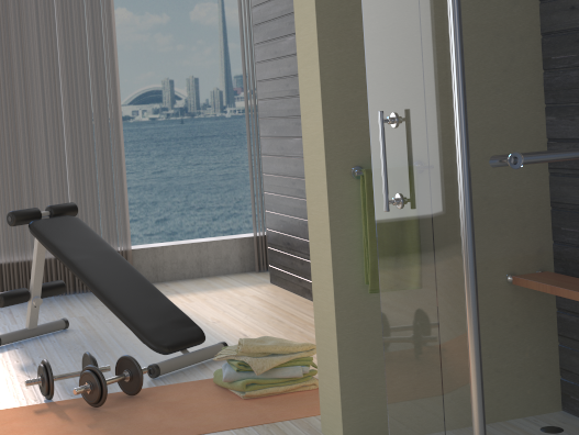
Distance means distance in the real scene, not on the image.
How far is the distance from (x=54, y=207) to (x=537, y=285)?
10.7 ft

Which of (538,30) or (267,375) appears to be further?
(267,375)

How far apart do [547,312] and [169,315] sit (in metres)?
2.48

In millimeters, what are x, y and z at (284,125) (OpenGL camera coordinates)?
(-36, 586, -6206)

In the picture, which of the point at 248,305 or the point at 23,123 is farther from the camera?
the point at 23,123

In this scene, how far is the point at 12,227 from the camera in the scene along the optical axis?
6.56 m

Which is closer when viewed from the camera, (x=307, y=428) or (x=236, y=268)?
(x=307, y=428)

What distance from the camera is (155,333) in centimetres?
464

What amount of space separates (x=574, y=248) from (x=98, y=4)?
4725 millimetres

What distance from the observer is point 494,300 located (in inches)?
104

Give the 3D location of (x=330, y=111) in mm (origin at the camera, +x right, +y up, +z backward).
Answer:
(139, 364, -3344)

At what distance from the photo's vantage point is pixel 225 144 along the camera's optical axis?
1440 inches

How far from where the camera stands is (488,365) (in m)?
2.64

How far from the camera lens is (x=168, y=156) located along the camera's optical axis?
121ft

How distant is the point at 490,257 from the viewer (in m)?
2.62

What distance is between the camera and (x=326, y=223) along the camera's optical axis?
340cm

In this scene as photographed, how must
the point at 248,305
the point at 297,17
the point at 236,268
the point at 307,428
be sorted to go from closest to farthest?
the point at 297,17
the point at 307,428
the point at 248,305
the point at 236,268

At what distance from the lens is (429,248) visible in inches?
110

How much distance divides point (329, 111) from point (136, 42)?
3440 cm

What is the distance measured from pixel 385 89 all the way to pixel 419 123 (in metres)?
0.22

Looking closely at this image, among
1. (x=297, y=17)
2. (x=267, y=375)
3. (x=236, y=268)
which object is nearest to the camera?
(x=297, y=17)

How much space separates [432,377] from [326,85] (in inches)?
41.8

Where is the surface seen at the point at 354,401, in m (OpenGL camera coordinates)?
(0.22, -0.64, -3.46)
